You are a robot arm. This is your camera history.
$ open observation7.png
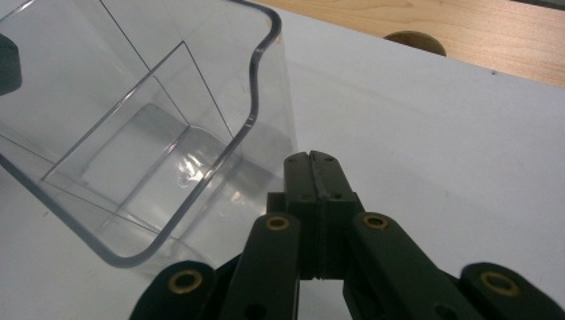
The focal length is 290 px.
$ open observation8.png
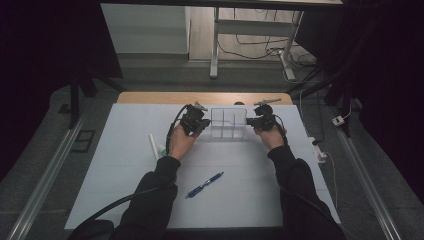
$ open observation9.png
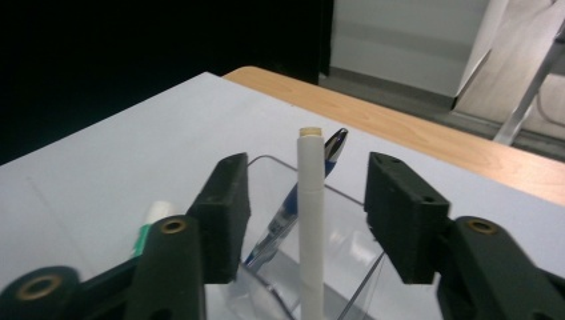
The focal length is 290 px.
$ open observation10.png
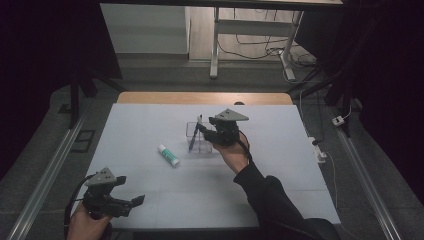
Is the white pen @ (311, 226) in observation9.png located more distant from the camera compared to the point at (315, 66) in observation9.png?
no
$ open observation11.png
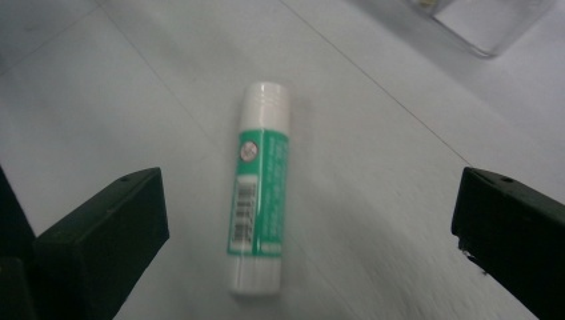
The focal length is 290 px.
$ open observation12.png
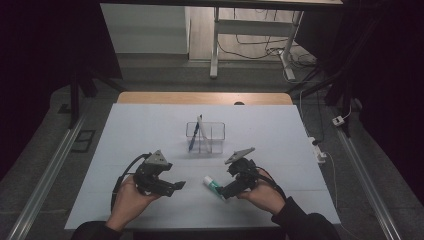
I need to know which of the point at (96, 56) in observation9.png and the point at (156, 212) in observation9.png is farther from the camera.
the point at (96, 56) in observation9.png
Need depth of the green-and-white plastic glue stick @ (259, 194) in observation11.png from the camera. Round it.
about 13 centimetres
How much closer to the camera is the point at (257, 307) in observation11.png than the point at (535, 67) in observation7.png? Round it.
6 centimetres
